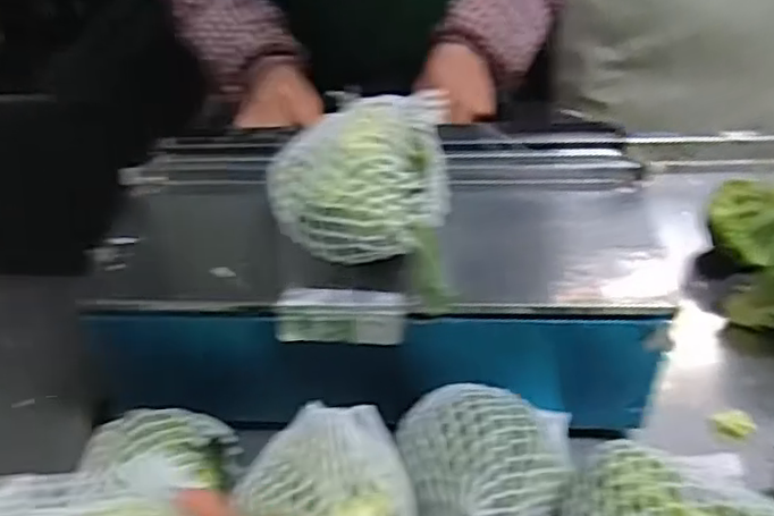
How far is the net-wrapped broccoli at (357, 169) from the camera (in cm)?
62.5
